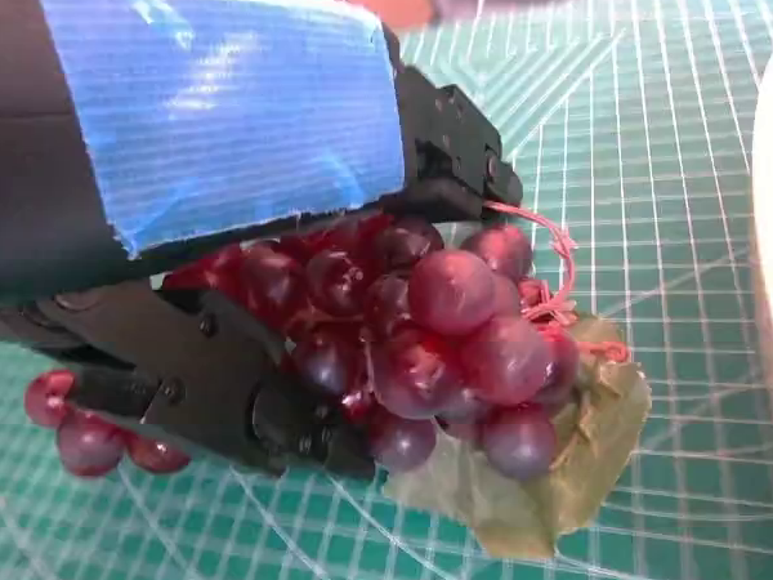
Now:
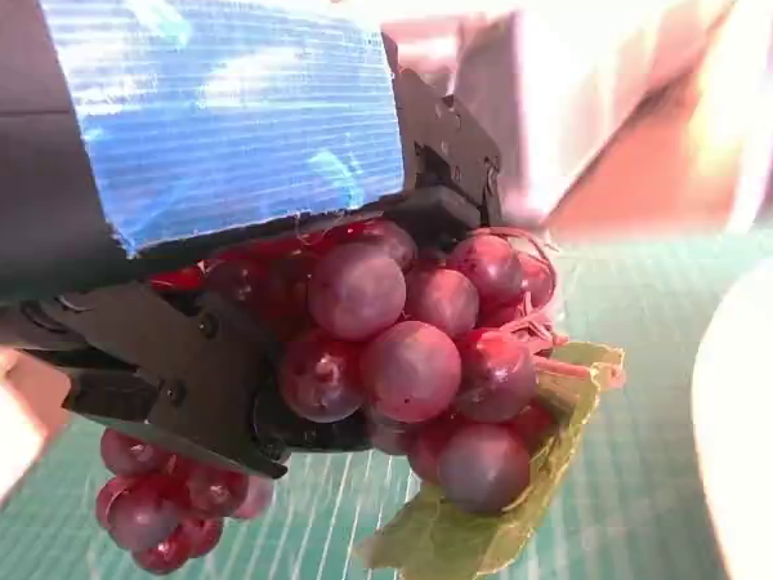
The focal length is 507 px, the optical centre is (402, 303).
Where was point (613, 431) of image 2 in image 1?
[642, 196]
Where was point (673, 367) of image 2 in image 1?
[733, 120]
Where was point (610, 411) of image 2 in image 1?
[641, 175]
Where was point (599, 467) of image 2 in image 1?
[618, 236]
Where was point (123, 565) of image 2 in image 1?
hidden
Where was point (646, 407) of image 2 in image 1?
[688, 168]
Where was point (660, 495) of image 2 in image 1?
[689, 264]
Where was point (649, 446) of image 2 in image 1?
[686, 211]
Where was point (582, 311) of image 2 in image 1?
[624, 63]
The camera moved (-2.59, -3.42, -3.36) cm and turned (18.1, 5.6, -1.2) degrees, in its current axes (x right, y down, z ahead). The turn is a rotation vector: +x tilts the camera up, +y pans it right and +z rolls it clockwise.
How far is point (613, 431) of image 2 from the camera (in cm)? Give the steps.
In image 1: (642, 196)
Lens distortion: small
Without the rotation = (642, 196) rotated by (-18.1, -5.6, 1.2) degrees = (581, 363)
Shift in y = 363 - 431 = -68 px
Pixels from centre = 363 - 303 = 60 px
Depth = (focal length * move down - pixels from centre * move ahead) / shift = (507 * (-3.42) - 60 * (-3.36)) / (-68) = (-1733.94 - (-201.6)) / (-68) = -1532.34 / (-68) = 22.5 cm
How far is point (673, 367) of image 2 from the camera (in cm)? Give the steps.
In image 1: (733, 120)
Lens distortion: small
Without the rotation = (733, 120) rotated by (-18.1, -5.6, 1.2) degrees = (652, 298)
Shift in y = 298 - 367 = -69 px
Pixels from centre = 298 - 303 = -5 px
Depth = (focal length * move down - pixels from centre * move ahead) / shift = (507 * (-3.42) - (-5) * (-3.36)) / (-69) = (-1733.94 - 16.8) / (-69) = -1750.74 / (-69) = 25.4 cm
